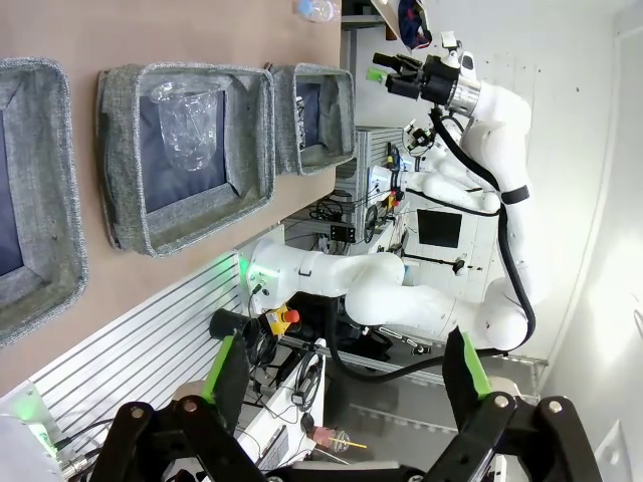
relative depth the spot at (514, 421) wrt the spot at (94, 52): -0.23 m
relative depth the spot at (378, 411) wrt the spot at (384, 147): 0.91 m
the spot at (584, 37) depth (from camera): 2.39 m
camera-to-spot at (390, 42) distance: 3.16 m
